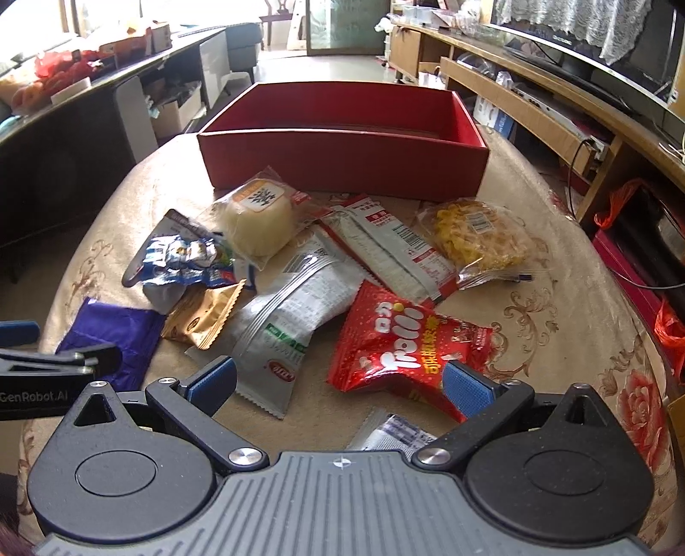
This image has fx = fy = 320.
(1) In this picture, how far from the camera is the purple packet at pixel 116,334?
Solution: Approx. 19.6 centimeters
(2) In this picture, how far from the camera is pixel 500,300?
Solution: Approx. 23.3 centimeters
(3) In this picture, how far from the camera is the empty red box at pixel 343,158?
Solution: Approx. 27.7 centimeters
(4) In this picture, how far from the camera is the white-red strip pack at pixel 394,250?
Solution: Approx. 24.9 centimeters
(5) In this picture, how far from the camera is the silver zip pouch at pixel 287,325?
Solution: Approx. 18.2 centimeters
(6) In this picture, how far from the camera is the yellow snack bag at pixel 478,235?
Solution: Approx. 23.1 centimeters
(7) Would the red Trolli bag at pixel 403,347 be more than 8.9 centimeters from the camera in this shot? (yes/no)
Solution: Yes
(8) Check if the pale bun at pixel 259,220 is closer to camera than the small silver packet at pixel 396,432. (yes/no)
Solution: No
